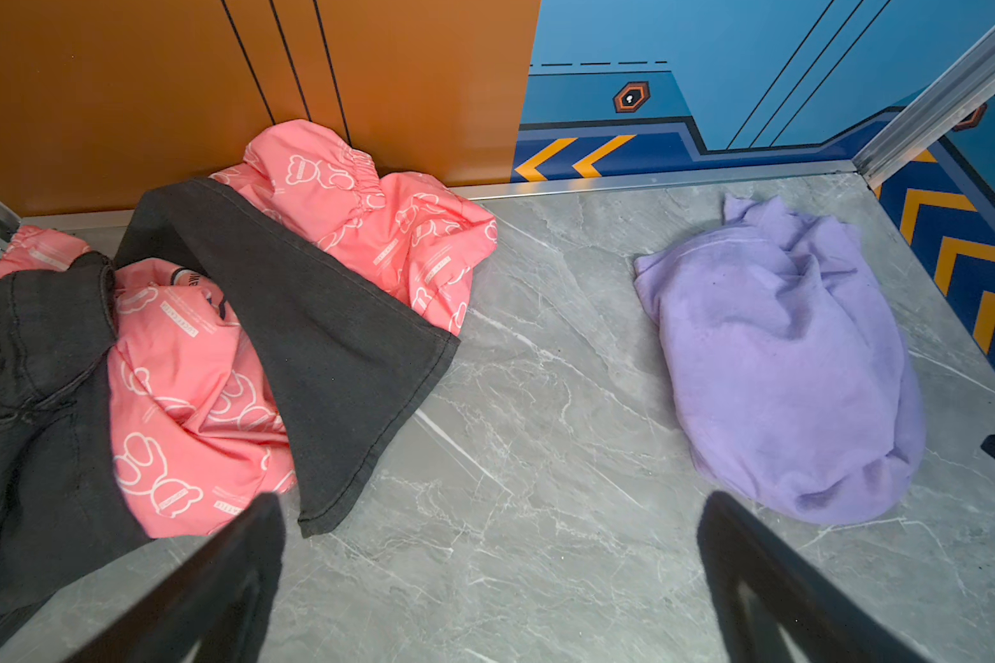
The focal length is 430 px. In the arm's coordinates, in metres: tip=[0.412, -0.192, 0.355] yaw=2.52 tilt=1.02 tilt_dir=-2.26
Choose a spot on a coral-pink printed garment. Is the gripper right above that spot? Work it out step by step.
Coral-pink printed garment: pixel (406, 234)
Going straight down, the gripper lands at: (453, 545)
Error right in the image ≈ -0.065 m
Error up in the image ≈ 0.273 m
Image right, in the arm's axes = (cos(yaw), sin(yaw)) = (cos(2.52), sin(2.52)) = (-0.813, 0.582)
Image up, in the arm's axes = (-sin(yaw), cos(yaw)) = (-0.582, -0.813)
Move = error right × image right + error up × image up = -0.065 × (-0.813, 0.582) + 0.273 × (-0.582, -0.813) = (-0.106, -0.260) m
New position = tip + move = (0.412, -0.192) + (-0.106, -0.260) = (0.306, -0.452) m
Distance to move = √((-0.106)² + (-0.260)²) = 0.281 m
Lined up (within 0.02 m)? 0.281 ≥ 0.02, so no
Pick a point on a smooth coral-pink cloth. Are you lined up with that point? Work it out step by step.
Smooth coral-pink cloth: pixel (198, 430)
Going straight down, the gripper lands at: (453, 545)
Error right in the image ≈ -0.196 m
Error up in the image ≈ 0.070 m
Image right, in the arm's axes = (cos(yaw), sin(yaw)) = (cos(2.52), sin(2.52)) = (-0.813, 0.582)
Image up, in the arm's axes = (-sin(yaw), cos(yaw)) = (-0.582, -0.813)
Move = error right × image right + error up × image up = -0.196 × (-0.813, 0.582) + 0.070 × (-0.582, -0.813) = (0.119, -0.171) m
New position = tip + move = (0.412, -0.192) + (0.119, -0.171) = (0.531, -0.363) m
Distance to move = √(0.119² + (-0.171)²) = 0.208 m
Lined up (within 0.02 m)? 0.208 ≥ 0.02, so no
